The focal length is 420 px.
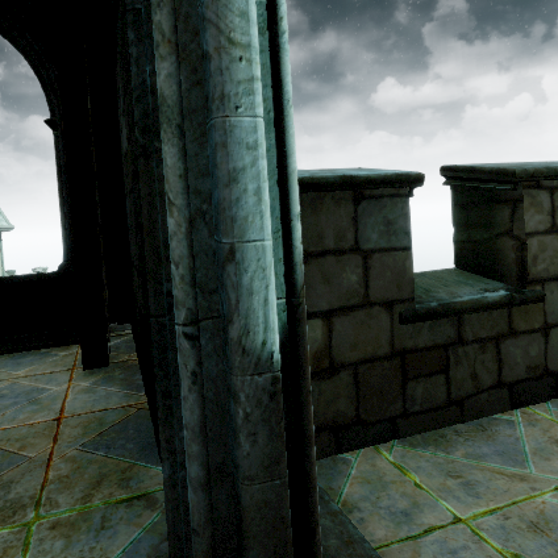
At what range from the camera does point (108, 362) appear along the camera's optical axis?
14.3 ft

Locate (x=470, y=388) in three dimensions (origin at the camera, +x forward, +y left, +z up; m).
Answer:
(2.97, -1.22, -0.69)

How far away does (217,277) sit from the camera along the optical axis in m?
1.26

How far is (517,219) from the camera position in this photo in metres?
3.04

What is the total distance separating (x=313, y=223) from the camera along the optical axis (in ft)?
7.91

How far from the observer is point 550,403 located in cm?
322

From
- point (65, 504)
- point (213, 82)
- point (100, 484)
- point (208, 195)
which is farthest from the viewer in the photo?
point (100, 484)

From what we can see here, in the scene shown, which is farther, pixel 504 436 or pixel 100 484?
pixel 504 436

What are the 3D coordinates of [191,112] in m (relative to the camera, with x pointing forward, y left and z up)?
(1.18, 0.26, 0.49)

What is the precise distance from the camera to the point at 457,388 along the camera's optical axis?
2930 mm

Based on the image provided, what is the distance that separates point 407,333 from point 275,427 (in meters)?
1.67

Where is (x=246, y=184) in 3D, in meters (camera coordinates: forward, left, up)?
(1.16, 0.09, 0.27)

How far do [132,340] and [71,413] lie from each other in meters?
2.07

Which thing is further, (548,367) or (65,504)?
(548,367)

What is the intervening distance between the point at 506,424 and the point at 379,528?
1346 millimetres

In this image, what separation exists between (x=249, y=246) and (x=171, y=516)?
3.07ft

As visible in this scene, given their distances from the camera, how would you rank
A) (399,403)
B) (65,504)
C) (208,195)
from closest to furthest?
1. (208,195)
2. (65,504)
3. (399,403)

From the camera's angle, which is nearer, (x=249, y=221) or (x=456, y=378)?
(x=249, y=221)

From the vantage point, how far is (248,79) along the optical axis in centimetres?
112

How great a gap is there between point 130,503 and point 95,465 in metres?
0.49

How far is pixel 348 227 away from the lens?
2.50m

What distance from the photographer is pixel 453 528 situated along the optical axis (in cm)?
205

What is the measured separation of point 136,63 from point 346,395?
82.9 inches
